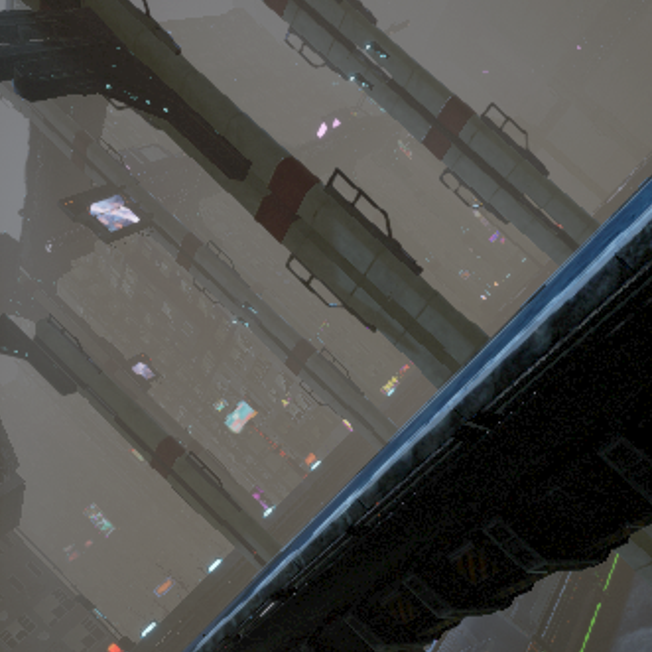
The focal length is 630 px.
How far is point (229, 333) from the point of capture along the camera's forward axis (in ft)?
228

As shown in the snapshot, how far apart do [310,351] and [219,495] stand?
10.7 m

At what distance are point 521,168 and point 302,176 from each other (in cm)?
1105

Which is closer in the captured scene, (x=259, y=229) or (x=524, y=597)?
(x=524, y=597)

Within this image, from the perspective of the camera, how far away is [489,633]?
25.1 meters

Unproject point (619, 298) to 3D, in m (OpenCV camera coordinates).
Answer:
(1.69, -0.14, 3.61)

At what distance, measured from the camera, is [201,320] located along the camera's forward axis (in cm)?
7057

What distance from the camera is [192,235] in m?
37.5

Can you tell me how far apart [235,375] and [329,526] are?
67605mm

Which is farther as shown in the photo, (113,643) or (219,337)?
(219,337)

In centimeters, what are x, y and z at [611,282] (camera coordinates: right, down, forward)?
(127, -18, 279)

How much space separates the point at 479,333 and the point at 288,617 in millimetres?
10716

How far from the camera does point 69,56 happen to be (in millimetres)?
17539

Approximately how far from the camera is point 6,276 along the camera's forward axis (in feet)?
160

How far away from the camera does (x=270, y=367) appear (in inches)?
2679

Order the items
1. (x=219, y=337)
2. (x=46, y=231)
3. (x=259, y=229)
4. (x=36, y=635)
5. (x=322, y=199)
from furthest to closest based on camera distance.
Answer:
(x=259, y=229) → (x=219, y=337) → (x=46, y=231) → (x=36, y=635) → (x=322, y=199)

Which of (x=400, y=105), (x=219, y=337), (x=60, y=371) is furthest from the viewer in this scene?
(x=219, y=337)

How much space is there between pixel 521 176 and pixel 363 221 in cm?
1055

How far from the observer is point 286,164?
57.5ft

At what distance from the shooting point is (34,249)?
5018 centimetres

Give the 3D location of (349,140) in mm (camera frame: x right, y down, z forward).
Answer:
(2913, -20956, 76359)

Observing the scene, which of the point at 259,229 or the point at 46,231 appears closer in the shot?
the point at 46,231

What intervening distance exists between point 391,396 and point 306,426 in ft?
66.1
